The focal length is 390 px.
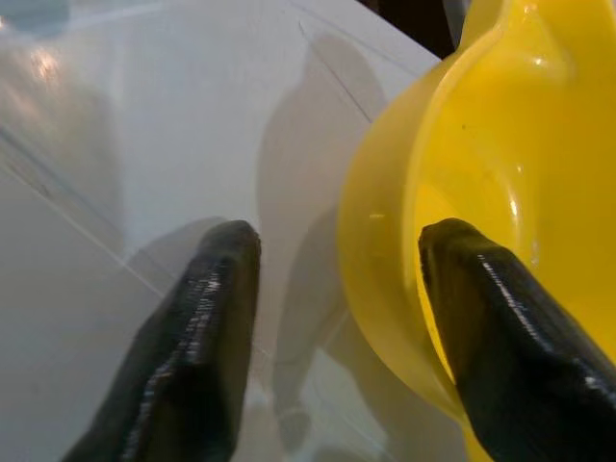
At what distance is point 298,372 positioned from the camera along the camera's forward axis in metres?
0.106

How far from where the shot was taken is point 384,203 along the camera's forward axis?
0.279 ft

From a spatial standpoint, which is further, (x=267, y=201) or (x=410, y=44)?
(x=410, y=44)

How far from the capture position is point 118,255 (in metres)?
0.084

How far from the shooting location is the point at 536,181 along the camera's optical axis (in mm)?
167

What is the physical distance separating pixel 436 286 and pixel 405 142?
1.33 inches

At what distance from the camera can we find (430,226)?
4.06 inches

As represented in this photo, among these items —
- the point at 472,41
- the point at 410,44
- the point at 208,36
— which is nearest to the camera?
the point at 472,41

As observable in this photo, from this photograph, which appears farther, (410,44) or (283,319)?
(410,44)

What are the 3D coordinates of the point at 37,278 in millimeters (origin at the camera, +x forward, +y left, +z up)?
(76, 54, -10)

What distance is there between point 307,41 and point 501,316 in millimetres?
125

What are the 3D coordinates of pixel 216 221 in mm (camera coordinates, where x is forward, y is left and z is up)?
(102, 25, 1)

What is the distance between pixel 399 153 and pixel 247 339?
0.177 ft

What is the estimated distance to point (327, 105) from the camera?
146 millimetres

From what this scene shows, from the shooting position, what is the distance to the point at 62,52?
91mm

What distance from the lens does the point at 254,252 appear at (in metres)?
0.102

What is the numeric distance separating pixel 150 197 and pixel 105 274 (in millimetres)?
21

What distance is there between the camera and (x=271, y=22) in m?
0.140

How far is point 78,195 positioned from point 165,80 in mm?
41

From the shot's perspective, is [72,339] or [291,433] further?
[291,433]

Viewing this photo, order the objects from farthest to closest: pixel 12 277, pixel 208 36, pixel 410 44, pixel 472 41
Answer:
pixel 410 44
pixel 208 36
pixel 472 41
pixel 12 277

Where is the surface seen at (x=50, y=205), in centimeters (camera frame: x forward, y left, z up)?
(8.1, 5.5, 0.4)

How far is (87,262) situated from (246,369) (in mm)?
42
